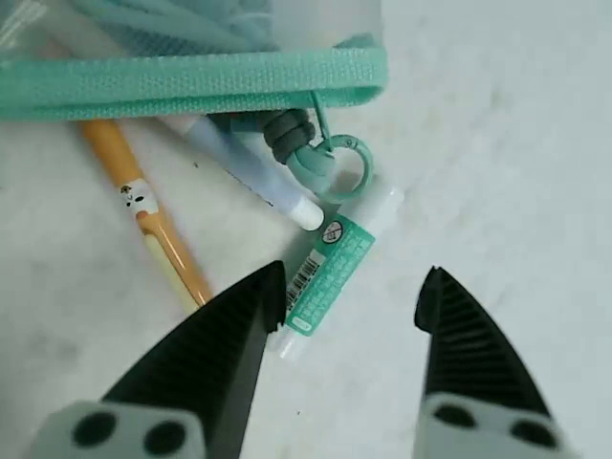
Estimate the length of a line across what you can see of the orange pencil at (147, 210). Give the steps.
Real span ≈ 1.0 cm
Edges: (135, 218), (160, 203)
Apparent span = sqrt((160 - 135)^2 + (218 - 203)^2) = 29 px
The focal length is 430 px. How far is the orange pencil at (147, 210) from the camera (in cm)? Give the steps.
Distance from the camera = focal length * real span / apparent span = 430 * 1.0 / 29 = 14.8 cm
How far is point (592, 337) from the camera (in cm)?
22.2
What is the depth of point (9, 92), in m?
0.115
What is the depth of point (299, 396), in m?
0.185
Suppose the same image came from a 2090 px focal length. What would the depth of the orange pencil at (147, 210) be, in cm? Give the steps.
Distance from the camera = focal length * real span / apparent span = 2090 * 1.0 / 29 = 72.1 cm
